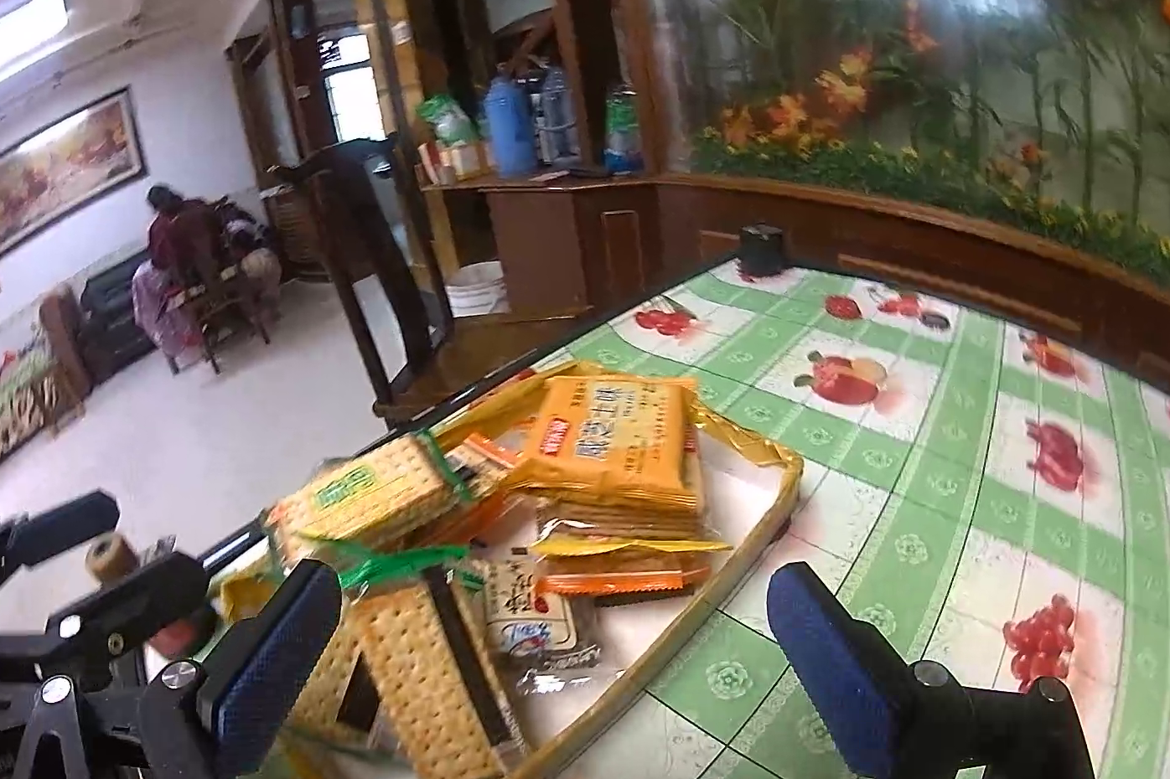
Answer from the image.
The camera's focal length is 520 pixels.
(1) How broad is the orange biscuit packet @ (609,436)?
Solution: About 6.9 centimeters across.
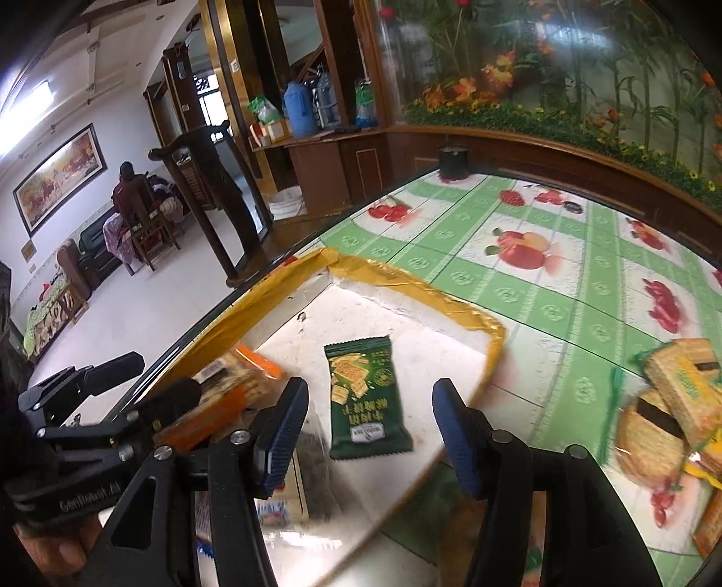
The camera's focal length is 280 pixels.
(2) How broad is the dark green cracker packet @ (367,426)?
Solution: About 4.6 centimeters across.
